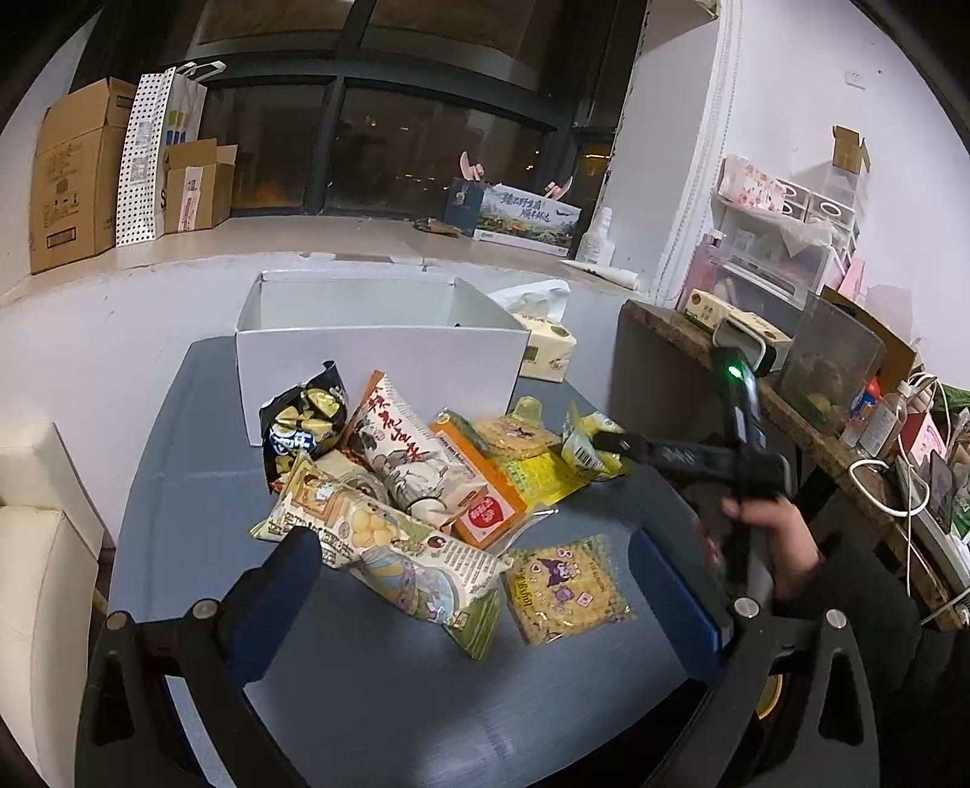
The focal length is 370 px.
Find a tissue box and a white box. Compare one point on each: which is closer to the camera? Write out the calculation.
Tissue box: at (550, 346), depth ≈ 52.8 cm
White box: at (449, 348), depth ≈ 35.0 cm
Compare the depths: 35.0 < 52.8
Answer: white box
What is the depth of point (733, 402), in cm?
22.4
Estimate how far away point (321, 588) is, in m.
0.226
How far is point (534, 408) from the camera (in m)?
0.441
